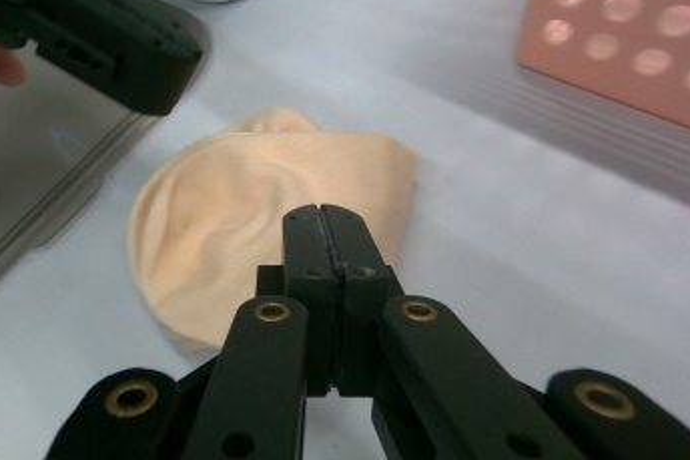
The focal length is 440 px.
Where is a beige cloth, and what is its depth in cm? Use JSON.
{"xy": [277, 165], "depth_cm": 15.1}
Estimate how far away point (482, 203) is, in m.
0.154
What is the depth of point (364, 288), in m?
0.076
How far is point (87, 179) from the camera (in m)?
0.199
